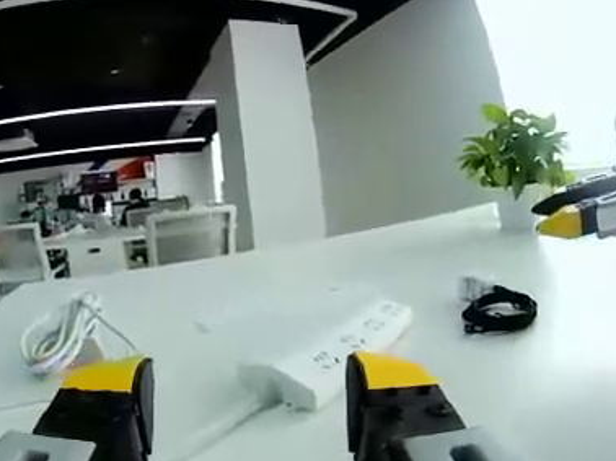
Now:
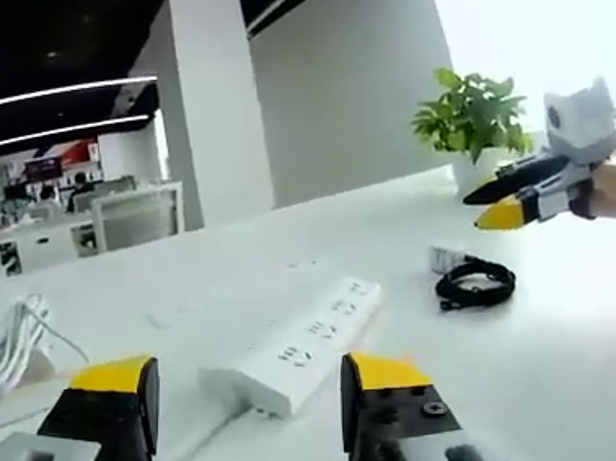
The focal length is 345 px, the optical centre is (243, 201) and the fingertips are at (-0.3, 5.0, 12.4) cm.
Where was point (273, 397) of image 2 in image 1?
[301, 392]
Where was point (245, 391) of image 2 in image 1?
[278, 386]
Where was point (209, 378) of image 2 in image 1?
[247, 373]
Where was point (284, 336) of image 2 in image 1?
[317, 343]
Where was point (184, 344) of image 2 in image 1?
[225, 345]
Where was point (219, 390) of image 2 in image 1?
[255, 383]
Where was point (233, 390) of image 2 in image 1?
[268, 384]
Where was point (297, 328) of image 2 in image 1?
[329, 337]
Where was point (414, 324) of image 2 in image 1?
[439, 345]
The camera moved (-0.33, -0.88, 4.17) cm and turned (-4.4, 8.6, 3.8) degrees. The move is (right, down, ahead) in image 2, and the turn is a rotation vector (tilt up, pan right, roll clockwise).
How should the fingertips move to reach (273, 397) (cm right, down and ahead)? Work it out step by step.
Match in image 1: (301, 392)
Lens distortion: large, but it mostly cancels out here
With the camera's turn undone = (301, 392) rotated by (4.4, -8.6, -3.8) degrees = (258, 354)
Disparity in y = 354 − 397 = -43 px
Pixels from centre = 354 − 201 = 153 px
Depth = (focal length × move down − pixels from centre × move ahead) ÷ disparity = (345 × (-0.88) − 153 × 4.17) ÷ (-43) = (-303.6 − 638.01) ÷ (-43) = -941.61 ÷ (-43) = 21.9 cm
Right of the camera ≈ 2.1 cm
Down from the camera ≈ 14.1 cm
From the fingertips = (right, down, depth) − fingertips = (2.1, 14.1, 21.9) − (-0.3, 5.0, 12.4) = (2.4, 9.1, 9.5) cm
Would the fingertips close on that exact spot? no
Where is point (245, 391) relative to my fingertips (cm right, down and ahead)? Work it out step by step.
Match in image 1: (278, 386)
Lens distortion: large, but it mostly cancels out here
With the camera's turn undone = (278, 386) rotated by (4.4, -8.6, -3.8) degrees = (237, 351)
Disparity in y = 351 − 391 = -40 px
Pixels from centre = 351 − 201 = 150 px
Depth = (focal length × move down − pixels from centre × move ahead) ÷ disparity = (345 × (-0.88) − 150 × 4.17) ÷ (-40) = (-303.6 − 625.5) ÷ (-40) = -929.1 ÷ (-40) = 23.2 cm
Right of the camera ≈ 0.1 cm
Down from the camera ≈ 14.3 cm
From the fingertips = (right, down, depth) − fingertips = (0.1, 14.3, 23.2) − (-0.3, 5.0, 12.4) = (0.4, 9.3, 10.8) cm
Would the fingertips close on that exact spot? no
